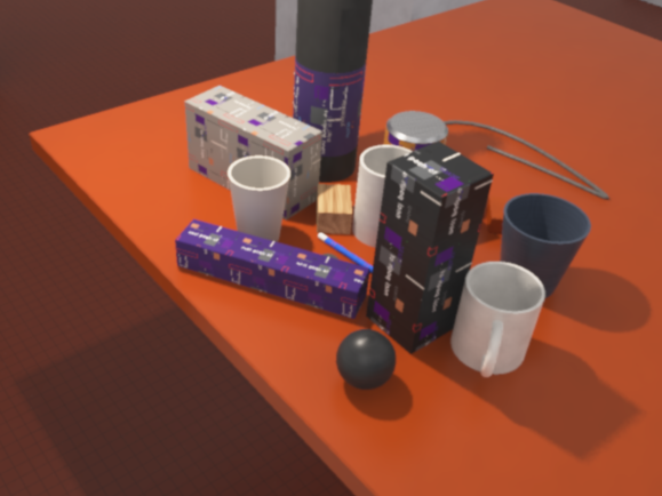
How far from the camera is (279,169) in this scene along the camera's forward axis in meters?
0.840

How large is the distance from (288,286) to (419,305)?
0.152 meters

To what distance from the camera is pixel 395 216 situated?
26.71 inches

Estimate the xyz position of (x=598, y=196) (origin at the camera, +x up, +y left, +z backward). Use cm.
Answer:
(6.8, -35.2, -98.6)

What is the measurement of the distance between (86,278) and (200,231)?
1153 millimetres

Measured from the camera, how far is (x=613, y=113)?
1179 millimetres

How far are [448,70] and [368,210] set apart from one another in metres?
0.520

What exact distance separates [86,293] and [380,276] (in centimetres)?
127.0

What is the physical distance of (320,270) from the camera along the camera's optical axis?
774 mm

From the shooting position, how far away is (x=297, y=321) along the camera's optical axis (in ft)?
2.511

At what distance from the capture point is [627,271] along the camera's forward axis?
86.9 cm

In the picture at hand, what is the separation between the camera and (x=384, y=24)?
2366mm

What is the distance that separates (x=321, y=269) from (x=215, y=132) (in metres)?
0.250

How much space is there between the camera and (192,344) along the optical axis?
5.584ft

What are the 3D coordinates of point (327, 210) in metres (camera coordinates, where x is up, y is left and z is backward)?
(0.044, 0.004, -0.871)

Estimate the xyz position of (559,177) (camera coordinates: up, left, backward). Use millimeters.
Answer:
(95, -310, -1014)

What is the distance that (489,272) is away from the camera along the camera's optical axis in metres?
0.738

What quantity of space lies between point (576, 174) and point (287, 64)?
513mm
